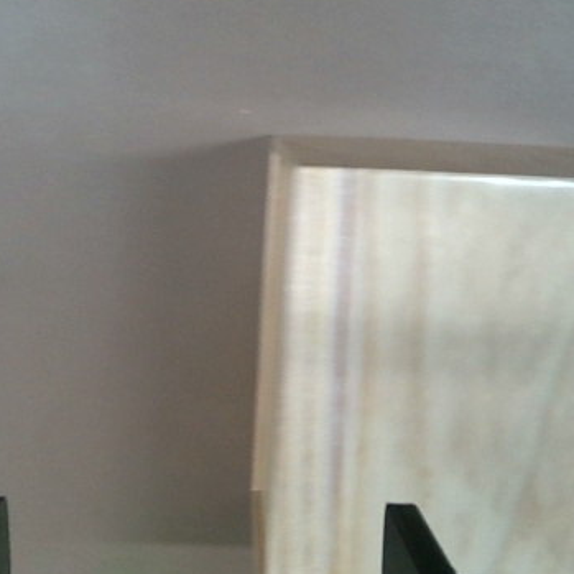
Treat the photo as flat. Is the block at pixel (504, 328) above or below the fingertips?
The block at pixel (504, 328) appears above the fingertips in the photo.

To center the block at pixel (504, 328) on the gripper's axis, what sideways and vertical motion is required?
The sideways and vertical offset from the gripper's axis to the block at pixel (504, 328) is 16cm right and 3cm up.

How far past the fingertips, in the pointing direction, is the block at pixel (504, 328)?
The block at pixel (504, 328) lies ahead of the gripper tips, along the gripper axis, by 19cm.

